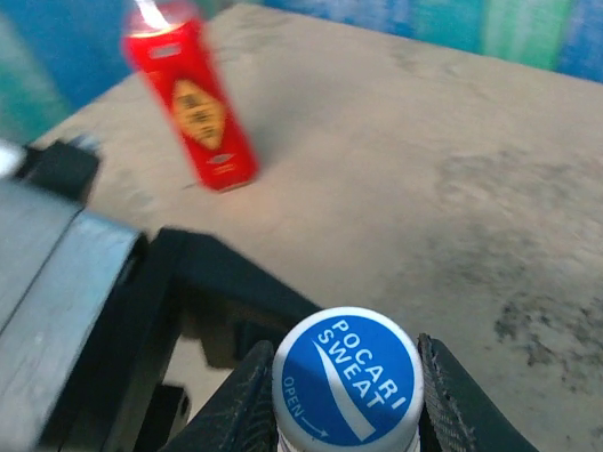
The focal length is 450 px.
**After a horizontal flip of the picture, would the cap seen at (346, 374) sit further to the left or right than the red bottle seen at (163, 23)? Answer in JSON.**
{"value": "left"}

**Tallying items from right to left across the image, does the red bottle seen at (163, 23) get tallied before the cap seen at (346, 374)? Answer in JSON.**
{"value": "no"}

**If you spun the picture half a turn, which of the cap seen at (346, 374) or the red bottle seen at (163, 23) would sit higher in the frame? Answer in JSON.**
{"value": "the cap"}

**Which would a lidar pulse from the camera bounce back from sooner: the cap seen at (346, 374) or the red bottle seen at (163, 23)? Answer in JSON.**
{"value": "the cap"}

